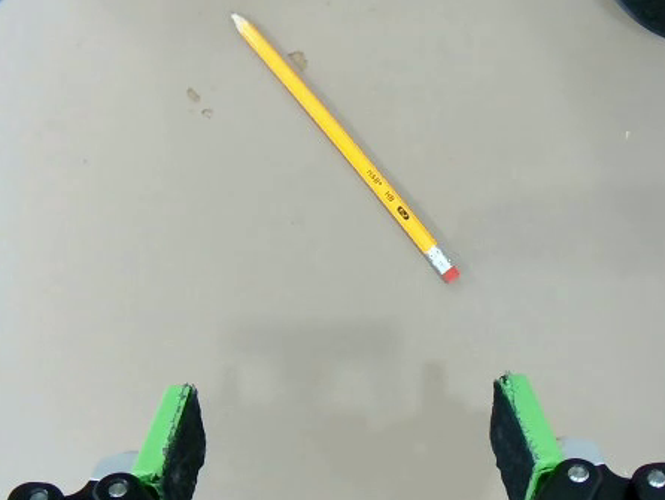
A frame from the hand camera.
Pixel (237,39) is at a depth of 27.1 cm.
Between pixel (216,493) and pixel (109,161), the distance is 18.2 cm.
Pixel (216,493) lies at roughly 24.5 cm from the camera.
Pixel (118,158) has a depth from the camera of 27.2 cm.
Pixel (366,355) appears at a camera distance of 24.3 cm.
Relative to the camera, pixel (240,78) sits at a depth of 26.8 cm.
